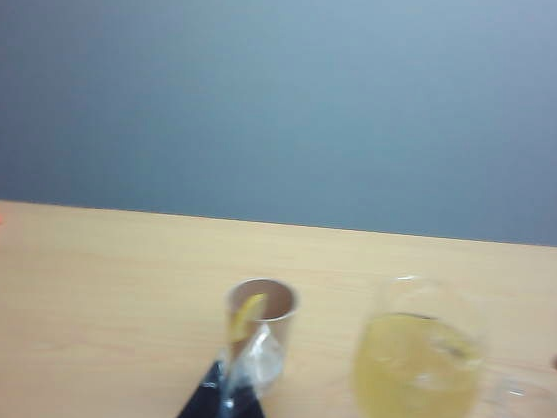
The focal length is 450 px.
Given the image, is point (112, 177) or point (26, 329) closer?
point (26, 329)

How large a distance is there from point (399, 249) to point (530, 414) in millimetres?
365

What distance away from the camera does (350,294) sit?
0.659 metres

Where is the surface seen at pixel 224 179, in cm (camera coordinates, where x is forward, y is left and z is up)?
(83.7, 10.1, 5.6)

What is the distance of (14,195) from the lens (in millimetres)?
862

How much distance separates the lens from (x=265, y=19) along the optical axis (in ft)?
2.376

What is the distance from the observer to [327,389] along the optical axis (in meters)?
0.485

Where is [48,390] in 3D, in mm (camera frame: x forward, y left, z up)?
(450, 227, -179)

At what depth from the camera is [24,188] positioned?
2.806 feet

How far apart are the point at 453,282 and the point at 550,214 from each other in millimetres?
289

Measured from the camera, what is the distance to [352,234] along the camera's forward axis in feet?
2.794

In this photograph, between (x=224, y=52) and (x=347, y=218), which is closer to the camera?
(x=224, y=52)

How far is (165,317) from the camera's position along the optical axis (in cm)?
57.3

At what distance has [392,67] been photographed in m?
0.750

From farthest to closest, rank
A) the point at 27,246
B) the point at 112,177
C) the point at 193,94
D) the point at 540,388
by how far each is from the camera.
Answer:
1. the point at 112,177
2. the point at 193,94
3. the point at 27,246
4. the point at 540,388

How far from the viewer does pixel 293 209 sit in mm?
860

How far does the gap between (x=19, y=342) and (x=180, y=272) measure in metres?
0.226

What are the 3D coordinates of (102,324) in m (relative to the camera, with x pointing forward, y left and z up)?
(0.549, 0.213, -0.140)

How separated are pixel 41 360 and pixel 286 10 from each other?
59.5 centimetres

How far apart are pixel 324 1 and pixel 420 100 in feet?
0.749

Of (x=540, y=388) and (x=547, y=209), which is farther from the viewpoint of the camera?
(x=547, y=209)

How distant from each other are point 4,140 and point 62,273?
33.8 centimetres

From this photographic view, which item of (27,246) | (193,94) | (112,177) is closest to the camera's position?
(27,246)
